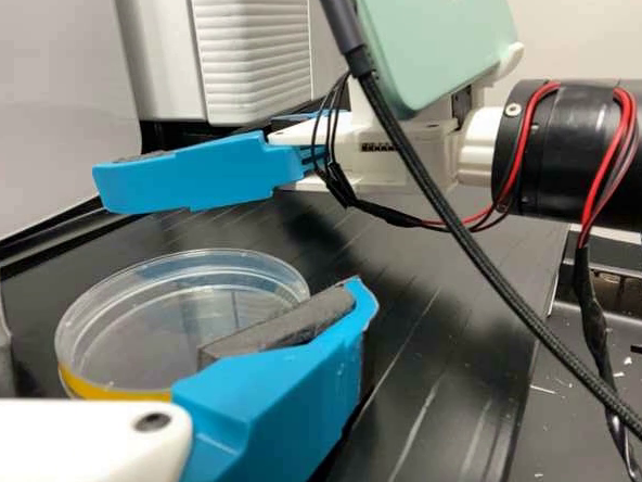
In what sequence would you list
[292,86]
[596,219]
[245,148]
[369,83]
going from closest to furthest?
1. [369,83]
2. [596,219]
3. [245,148]
4. [292,86]

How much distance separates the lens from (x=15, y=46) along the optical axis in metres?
0.27

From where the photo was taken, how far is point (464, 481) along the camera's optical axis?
5.26 inches

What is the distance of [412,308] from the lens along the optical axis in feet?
0.69

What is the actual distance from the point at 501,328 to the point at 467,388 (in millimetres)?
41

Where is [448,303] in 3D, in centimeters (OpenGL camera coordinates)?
(5.6, -2.7, -21.5)

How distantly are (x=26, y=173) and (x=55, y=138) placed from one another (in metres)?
0.03

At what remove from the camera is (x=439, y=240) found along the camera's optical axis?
274 mm

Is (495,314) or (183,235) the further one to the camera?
(183,235)

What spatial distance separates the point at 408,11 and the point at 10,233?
0.829 ft

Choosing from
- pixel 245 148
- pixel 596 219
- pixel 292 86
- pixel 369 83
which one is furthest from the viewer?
pixel 292 86

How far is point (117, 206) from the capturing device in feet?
0.79

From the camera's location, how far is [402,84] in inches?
5.46

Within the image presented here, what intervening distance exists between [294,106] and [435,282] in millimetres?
254

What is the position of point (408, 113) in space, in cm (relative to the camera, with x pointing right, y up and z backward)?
(2.5, 3.7, -14.3)

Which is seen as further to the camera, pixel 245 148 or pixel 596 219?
pixel 245 148

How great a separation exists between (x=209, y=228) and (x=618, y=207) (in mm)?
213

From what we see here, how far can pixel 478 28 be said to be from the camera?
0.19 m

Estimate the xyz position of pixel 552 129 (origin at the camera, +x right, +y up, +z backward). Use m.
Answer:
(0.080, 0.038, -0.170)

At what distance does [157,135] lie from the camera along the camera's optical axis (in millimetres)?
414

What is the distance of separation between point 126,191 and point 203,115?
0.15 meters

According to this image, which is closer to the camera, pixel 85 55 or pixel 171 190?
pixel 171 190

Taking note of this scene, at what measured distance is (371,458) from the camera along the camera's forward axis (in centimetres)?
14.1
